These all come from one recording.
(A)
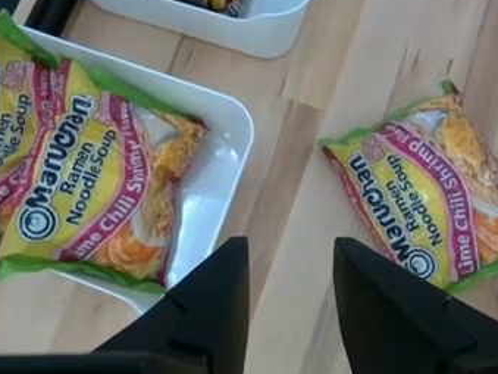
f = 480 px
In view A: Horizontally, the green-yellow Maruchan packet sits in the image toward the right.
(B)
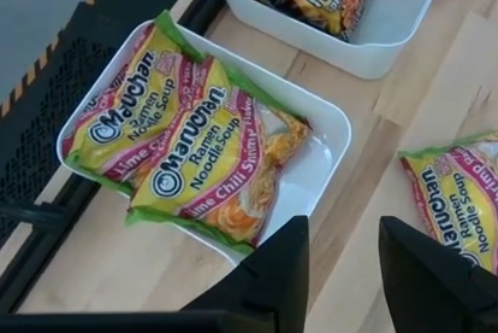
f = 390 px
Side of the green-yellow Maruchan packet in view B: right.
